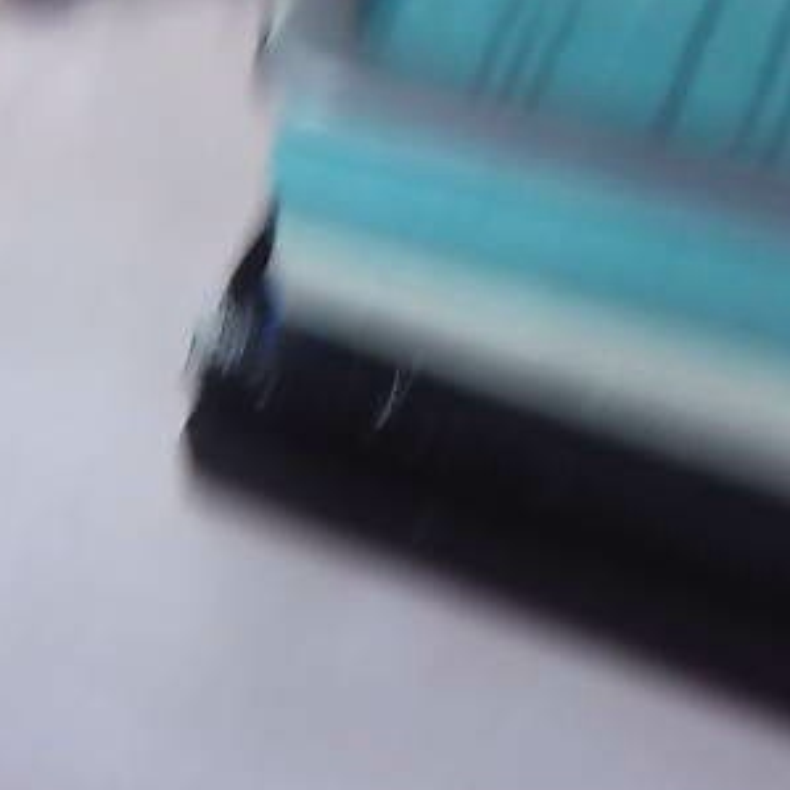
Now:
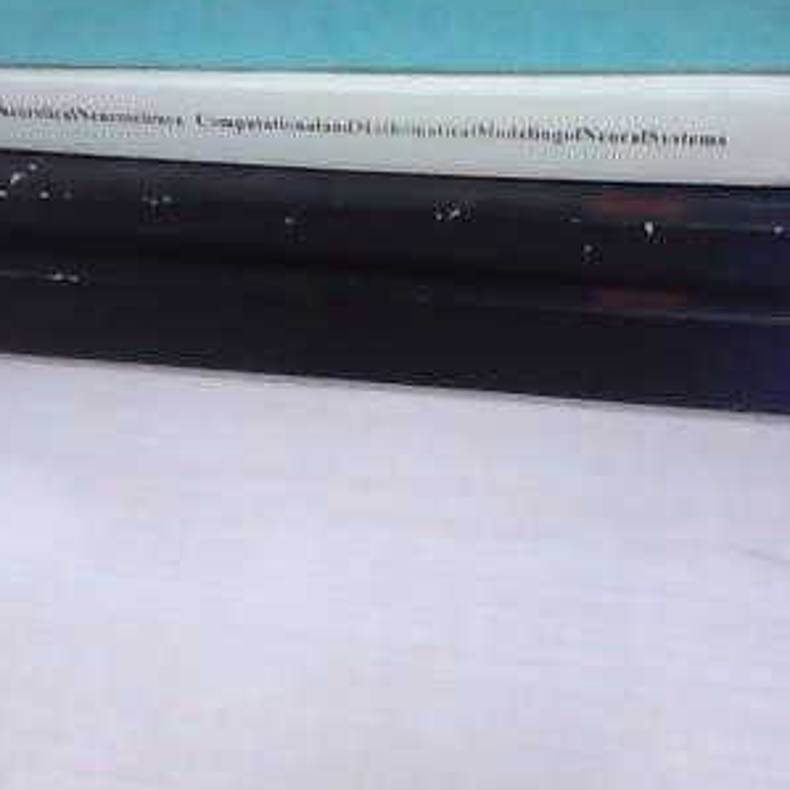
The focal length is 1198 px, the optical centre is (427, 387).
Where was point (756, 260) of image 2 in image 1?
out of view
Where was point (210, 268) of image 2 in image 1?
[602, 550]
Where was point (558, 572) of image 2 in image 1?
out of view
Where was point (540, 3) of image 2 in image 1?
out of view
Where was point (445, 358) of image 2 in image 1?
out of view
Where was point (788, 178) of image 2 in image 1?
out of view
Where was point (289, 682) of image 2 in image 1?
out of view
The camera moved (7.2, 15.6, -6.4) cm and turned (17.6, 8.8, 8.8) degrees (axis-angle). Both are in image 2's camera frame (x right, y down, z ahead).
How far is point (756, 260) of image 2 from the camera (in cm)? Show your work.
Match in image 1: out of view, so can't triangulate
Estimated depth ≈ 30.1 cm
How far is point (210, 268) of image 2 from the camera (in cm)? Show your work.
Match in image 1: (602, 550)
Lens distortion: small
With the camera's turn undone = (602, 550) rotated by (-17.6, -8.8, -8.8) degrees = (478, 931)
Shift in y = 931 - 268 = 663 px
Pixels from centre = 931 - 387 = 544 px
Depth = (focal length * move down - pixels from centre * move ahead) / shift = (1198 * 15.6 - 544 * (-6.4)) / 663 = (18688.8 - (-3481.6)) / 663 = 22170.4 / 663 = 33.4 cm
